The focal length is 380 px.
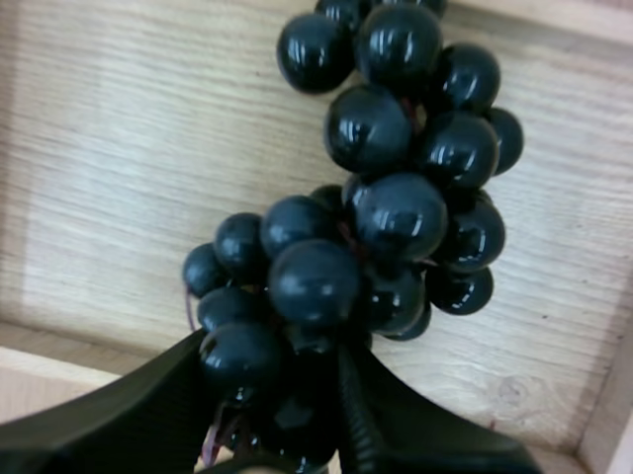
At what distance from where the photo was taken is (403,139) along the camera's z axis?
0.290 ft

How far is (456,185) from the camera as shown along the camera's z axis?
0.301ft

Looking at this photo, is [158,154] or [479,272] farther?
[158,154]

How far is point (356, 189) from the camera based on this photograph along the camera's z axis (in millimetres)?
95

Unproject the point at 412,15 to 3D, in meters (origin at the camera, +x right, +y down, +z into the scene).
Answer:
(0.021, -0.050, 0.083)

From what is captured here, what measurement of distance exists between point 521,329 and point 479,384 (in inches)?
1.08

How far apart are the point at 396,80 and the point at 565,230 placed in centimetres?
9.2

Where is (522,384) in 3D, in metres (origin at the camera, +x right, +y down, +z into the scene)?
(0.080, 0.056, 0.149)

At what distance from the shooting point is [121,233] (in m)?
0.14

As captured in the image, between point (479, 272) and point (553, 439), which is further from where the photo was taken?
point (553, 439)

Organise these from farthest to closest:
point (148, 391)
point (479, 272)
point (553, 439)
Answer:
point (553, 439) → point (479, 272) → point (148, 391)

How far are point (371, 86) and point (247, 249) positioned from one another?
0.05 m

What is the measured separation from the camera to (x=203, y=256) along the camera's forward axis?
11.3 cm

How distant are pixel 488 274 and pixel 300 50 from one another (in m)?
0.08

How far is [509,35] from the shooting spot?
4.81 inches

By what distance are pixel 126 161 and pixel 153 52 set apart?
0.04m

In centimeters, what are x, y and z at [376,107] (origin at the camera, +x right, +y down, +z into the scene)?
(1.3, -3.0, 8.6)

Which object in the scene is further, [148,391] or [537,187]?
[537,187]

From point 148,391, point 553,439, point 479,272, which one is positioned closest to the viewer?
point 148,391

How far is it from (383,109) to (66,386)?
0.580 ft

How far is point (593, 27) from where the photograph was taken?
0.11 m

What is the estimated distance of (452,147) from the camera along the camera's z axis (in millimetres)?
87

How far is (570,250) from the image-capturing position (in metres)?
0.14
